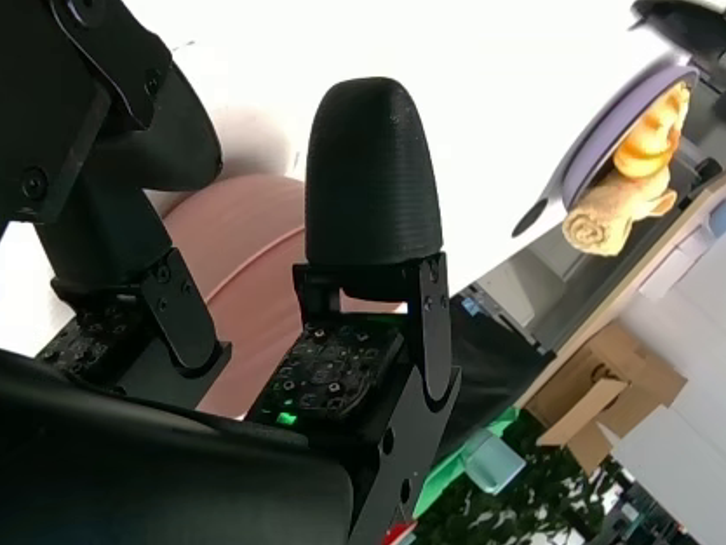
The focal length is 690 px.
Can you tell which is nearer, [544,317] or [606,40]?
[606,40]

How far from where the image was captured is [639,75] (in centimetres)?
66.2

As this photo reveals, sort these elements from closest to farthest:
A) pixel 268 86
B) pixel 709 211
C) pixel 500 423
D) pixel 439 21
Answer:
1. pixel 268 86
2. pixel 439 21
3. pixel 500 423
4. pixel 709 211

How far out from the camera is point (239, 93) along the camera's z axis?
283 millimetres

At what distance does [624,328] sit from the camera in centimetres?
221.9

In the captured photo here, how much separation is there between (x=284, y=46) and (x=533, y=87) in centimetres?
28.0

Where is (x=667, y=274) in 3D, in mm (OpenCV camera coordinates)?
(919, 6, 2054)

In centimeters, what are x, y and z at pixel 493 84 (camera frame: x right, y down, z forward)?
(8.6, -12.3, 45.6)

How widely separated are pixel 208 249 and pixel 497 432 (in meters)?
1.040

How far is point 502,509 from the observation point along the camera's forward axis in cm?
391.1

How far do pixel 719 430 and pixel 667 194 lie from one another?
165.5 centimetres

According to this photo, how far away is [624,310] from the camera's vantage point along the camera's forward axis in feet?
7.261

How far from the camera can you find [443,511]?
3821 millimetres

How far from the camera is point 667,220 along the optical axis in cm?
169.9

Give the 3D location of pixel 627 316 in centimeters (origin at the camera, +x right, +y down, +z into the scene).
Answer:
(86.0, 14.2, 221.3)

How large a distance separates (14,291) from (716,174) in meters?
1.887

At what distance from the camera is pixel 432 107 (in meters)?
0.417

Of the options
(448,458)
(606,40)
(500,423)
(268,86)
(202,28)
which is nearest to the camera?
(202,28)

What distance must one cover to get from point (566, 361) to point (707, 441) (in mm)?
517

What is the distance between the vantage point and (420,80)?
0.383 meters

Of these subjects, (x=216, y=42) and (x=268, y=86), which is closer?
(x=216, y=42)

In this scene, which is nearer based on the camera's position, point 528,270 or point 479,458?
point 479,458

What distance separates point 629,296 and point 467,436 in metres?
1.137
